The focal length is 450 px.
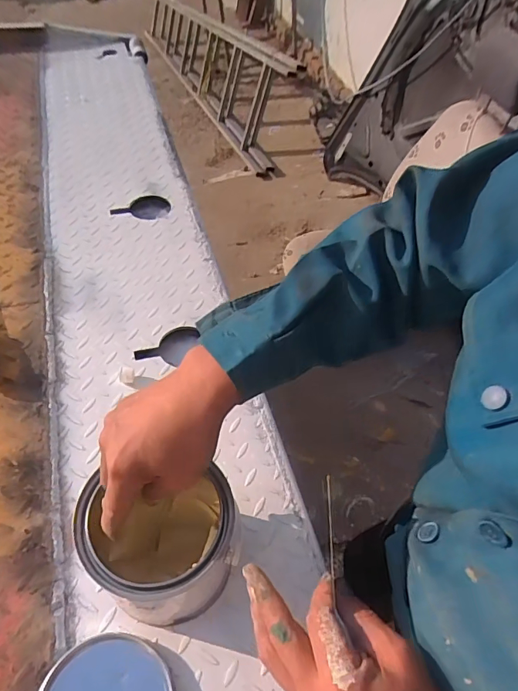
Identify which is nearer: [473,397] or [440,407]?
[473,397]

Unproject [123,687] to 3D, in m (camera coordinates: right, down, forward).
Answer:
(-0.141, 0.354, 0.435)

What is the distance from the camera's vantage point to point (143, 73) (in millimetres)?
1399

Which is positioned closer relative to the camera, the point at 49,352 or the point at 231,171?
the point at 49,352

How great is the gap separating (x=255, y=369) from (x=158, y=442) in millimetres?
98

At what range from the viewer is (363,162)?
2.13 metres

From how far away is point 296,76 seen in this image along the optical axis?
100.99 inches

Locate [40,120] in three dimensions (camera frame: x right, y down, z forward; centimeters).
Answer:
(-56.2, -57.1, 118.3)

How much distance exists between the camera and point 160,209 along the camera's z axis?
0.99 m

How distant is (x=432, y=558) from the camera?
1.135ft

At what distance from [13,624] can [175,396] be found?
351 mm

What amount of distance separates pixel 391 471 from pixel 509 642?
1.29m

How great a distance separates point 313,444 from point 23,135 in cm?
124.7

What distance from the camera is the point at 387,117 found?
2.02 meters

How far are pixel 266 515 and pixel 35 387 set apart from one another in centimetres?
39.6

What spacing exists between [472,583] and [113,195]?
0.97m

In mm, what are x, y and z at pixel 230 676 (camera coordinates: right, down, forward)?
(-30, 352, 453)

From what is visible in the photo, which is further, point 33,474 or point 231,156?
point 231,156

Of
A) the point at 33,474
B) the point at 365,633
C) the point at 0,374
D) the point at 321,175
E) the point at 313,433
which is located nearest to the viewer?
the point at 365,633

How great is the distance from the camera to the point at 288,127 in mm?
2712

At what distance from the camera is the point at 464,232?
1.208 ft

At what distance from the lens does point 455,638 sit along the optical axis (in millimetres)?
282

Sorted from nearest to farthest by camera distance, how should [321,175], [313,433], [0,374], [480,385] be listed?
1. [480,385]
2. [0,374]
3. [313,433]
4. [321,175]
